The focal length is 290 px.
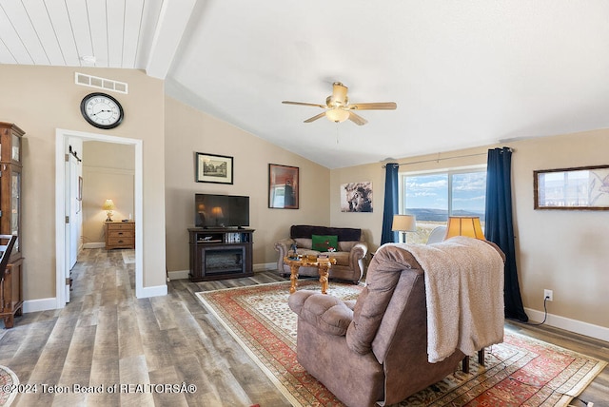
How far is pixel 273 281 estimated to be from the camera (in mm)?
5199

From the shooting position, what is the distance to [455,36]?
2.41 m

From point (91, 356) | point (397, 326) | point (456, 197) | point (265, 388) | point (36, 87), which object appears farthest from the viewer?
point (456, 197)

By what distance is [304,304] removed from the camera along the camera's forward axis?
7.13 ft

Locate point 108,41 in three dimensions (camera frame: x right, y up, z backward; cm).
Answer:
(-220, 182, -329)

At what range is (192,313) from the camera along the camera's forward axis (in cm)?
356

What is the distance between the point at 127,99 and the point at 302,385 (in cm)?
420

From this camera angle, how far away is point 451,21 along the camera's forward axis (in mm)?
2285

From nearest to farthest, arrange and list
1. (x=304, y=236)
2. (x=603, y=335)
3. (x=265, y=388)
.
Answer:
1. (x=265, y=388)
2. (x=603, y=335)
3. (x=304, y=236)

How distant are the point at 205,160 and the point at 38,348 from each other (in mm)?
3659

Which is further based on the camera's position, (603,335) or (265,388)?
(603,335)

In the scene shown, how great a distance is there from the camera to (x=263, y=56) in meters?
3.35

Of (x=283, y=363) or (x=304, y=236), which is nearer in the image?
(x=283, y=363)

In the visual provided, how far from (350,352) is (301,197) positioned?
4.94 m

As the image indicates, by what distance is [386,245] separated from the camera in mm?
1608

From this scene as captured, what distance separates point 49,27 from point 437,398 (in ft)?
15.5

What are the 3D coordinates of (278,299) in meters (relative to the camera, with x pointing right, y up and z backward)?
(-0.37, -1.36, -4.15)

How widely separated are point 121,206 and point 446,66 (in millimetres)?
9641

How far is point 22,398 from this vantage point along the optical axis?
6.32ft

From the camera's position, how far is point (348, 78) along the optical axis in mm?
3357

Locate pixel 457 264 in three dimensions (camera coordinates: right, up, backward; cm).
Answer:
(91, -36, -174)

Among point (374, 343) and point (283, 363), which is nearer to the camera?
point (374, 343)

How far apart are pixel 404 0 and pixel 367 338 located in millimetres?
2407
